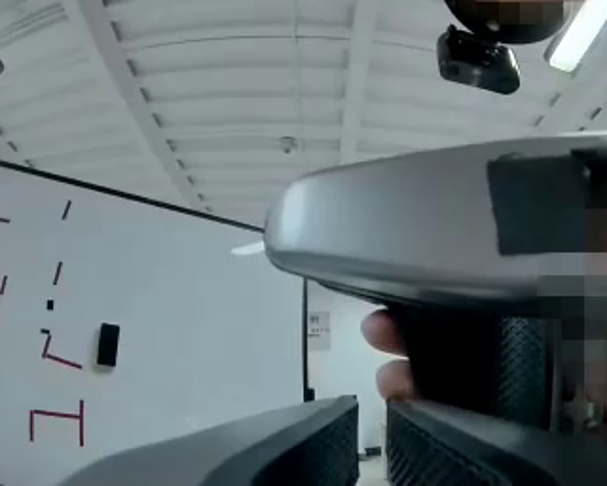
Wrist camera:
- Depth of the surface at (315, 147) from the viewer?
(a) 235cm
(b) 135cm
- a
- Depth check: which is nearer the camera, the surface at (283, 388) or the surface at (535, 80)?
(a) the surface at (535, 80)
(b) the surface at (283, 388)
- b
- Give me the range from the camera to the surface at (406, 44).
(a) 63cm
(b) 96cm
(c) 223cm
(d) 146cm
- d
